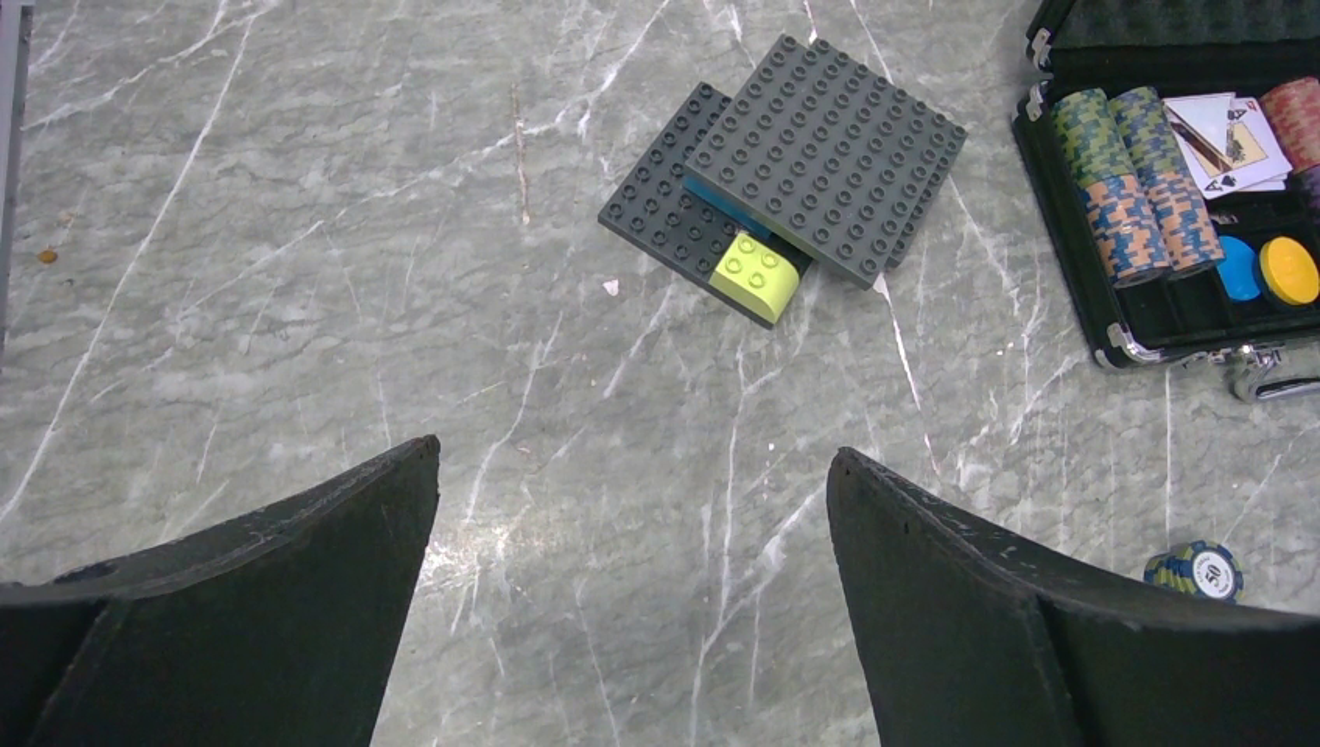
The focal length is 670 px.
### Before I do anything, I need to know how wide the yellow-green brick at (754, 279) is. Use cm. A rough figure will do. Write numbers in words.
Five centimetres.

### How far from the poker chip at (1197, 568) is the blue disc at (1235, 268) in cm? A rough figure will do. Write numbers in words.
Twenty-three centimetres.

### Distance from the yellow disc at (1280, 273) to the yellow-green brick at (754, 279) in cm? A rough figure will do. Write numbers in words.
Thirty-nine centimetres.

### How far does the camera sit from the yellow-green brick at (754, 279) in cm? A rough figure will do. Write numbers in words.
Forty centimetres.

